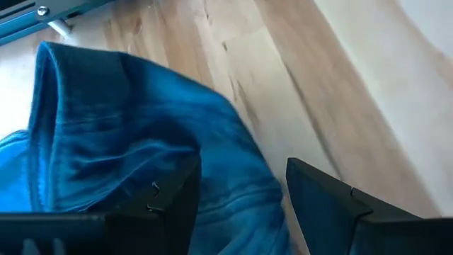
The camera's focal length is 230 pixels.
Along the approach direction, how far is the blue hat @ <141, 156> past the fingertips in meters?
Answer:
0.039
How far must I translate sideways so my jaws align with the blue hat @ <141, 156> in meters?
Answer:
left 0.067
